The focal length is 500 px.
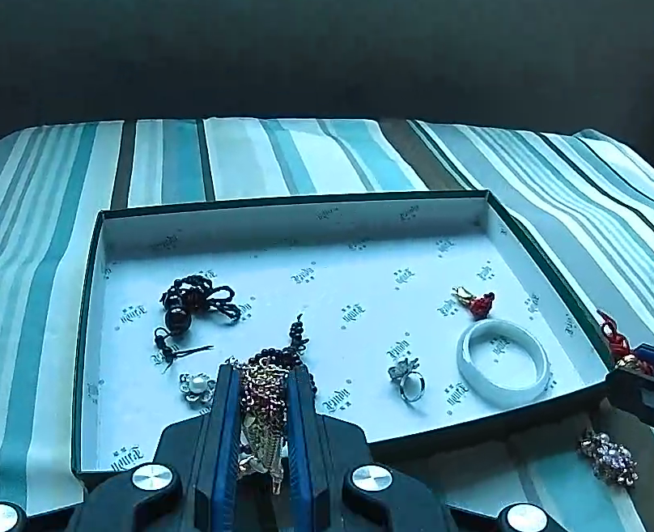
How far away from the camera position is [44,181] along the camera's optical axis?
45.0cm

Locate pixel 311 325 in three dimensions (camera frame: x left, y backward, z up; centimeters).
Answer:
(1.0, -33.2, -4.0)

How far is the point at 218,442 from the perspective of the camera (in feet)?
0.286

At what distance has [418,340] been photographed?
334 millimetres

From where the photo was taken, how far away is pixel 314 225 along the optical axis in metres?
0.400

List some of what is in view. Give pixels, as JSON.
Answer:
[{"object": "thin chain necklace", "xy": [262, 425]}]

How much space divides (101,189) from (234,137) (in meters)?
0.161

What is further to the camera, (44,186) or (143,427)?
(44,186)

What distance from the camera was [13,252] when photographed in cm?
36.2

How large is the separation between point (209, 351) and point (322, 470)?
0.235 m

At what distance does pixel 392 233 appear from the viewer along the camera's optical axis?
421 mm

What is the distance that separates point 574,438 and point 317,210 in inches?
10.12

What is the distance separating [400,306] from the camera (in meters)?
0.357

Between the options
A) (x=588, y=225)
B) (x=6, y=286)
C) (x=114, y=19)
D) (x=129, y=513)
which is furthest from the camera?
(x=114, y=19)

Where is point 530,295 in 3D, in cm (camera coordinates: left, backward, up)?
(-16.7, -38.2, -2.4)

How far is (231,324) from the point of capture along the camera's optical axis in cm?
32.3

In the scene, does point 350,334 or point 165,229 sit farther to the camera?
point 165,229

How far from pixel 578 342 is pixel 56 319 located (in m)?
0.372
